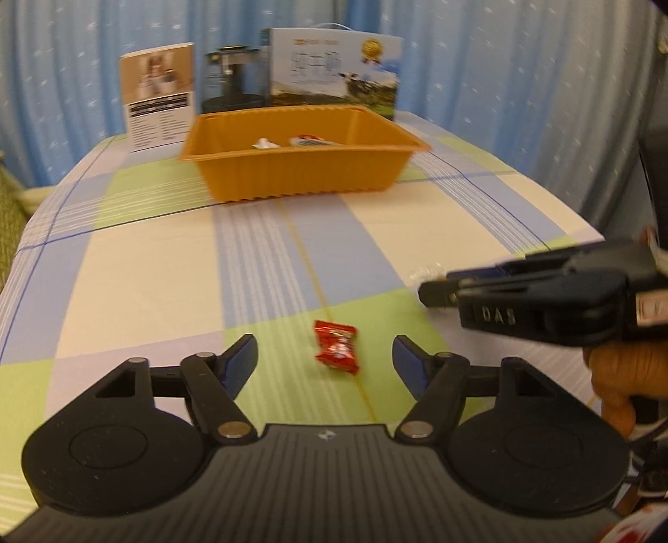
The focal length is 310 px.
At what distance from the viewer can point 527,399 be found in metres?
0.062

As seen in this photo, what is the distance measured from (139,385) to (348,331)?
0.142 metres

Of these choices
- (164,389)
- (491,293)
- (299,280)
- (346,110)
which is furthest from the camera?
(346,110)

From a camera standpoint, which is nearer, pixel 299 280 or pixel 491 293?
pixel 491 293

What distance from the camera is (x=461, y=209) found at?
0.360m

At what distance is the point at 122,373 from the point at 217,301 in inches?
5.93

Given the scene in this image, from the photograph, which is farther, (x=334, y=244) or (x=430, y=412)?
(x=334, y=244)

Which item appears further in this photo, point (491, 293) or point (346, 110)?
point (346, 110)

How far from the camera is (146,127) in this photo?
44.9cm

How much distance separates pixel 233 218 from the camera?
1.022 ft

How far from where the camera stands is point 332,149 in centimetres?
29.0

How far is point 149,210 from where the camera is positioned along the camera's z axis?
0.316m

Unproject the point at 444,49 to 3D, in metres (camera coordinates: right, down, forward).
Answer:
(0.328, -0.593, 0.662)

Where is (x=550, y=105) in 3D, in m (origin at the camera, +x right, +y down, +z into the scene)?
(0.790, -0.560, 0.777)

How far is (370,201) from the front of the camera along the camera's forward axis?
1.159ft

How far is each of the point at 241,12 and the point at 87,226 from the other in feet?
2.302

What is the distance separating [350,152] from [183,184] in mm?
216

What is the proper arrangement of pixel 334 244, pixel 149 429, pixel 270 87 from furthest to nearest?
1. pixel 270 87
2. pixel 334 244
3. pixel 149 429

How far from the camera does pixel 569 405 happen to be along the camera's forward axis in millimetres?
55

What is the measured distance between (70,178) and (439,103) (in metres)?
0.916

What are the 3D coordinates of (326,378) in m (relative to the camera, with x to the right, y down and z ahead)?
(0.001, 0.071, 0.185)

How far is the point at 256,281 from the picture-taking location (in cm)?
24.5

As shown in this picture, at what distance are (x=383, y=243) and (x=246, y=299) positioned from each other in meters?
0.140
